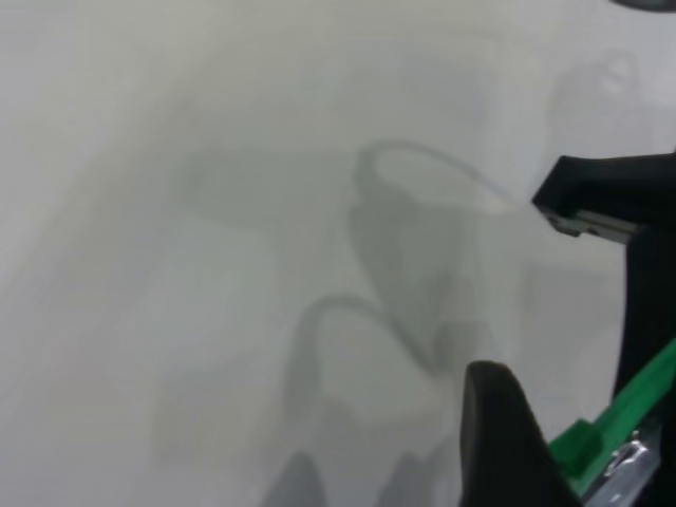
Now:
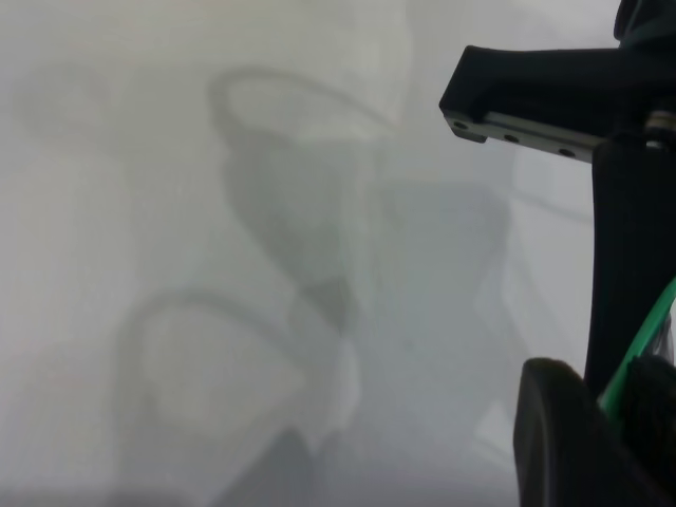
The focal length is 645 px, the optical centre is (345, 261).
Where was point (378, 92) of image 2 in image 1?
[477, 234]
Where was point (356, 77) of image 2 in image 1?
[454, 220]
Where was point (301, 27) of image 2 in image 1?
[399, 176]
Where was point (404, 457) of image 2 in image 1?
out of view
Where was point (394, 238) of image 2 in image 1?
hidden
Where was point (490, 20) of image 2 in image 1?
[598, 148]
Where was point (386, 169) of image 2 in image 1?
[484, 315]
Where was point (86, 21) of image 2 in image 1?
[200, 190]
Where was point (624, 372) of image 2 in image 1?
on the gripper
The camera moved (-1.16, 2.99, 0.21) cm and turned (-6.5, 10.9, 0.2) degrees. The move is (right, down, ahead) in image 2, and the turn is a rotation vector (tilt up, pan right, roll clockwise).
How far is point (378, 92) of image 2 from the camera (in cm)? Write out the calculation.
Match in image 1: (477, 234)
Lens distortion: small
With the camera's turn undone = (477, 234) rotated by (6.5, -10.9, -0.2) degrees = (353, 161)
Shift in y = 161 - 92 = 69 px
Pixels from centre = 161 - 261 = -100 px
Depth = (focal length * move down - pixels from centre * move ahead) / shift = (645 * 2.99 - (-100) * 0.21) / 69 = (1928.55 - (-21)) / 69 = 1949.55 / 69 = 28.3 cm
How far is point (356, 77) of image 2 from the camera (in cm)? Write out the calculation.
Match in image 1: (454, 220)
Lens distortion: small
With the camera's turn undone = (454, 220) rotated by (6.5, -10.9, -0.2) degrees = (331, 146)
Shift in y = 146 - 77 = 69 px
Pixels from centre = 146 - 261 = -115 px
Depth = (focal length * move down - pixels from centre * move ahead) / shift = (645 * 2.99 - (-115) * 0.21) / 69 = (1928.55 - (-24.15)) / 69 = 1952.7 / 69 = 28.3 cm
